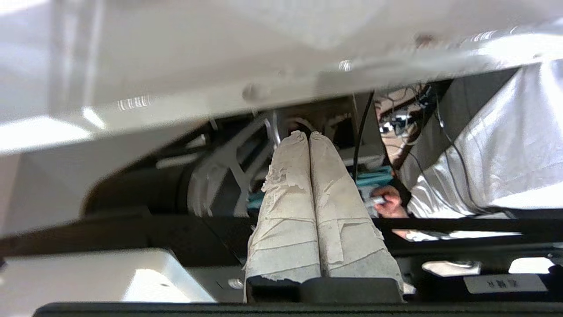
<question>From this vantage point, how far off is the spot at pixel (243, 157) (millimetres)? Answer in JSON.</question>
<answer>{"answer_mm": 439}</answer>
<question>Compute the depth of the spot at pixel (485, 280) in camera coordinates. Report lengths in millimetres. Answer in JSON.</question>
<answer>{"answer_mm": 170}</answer>
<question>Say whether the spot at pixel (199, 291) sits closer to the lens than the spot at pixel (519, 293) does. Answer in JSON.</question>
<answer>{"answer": false}</answer>
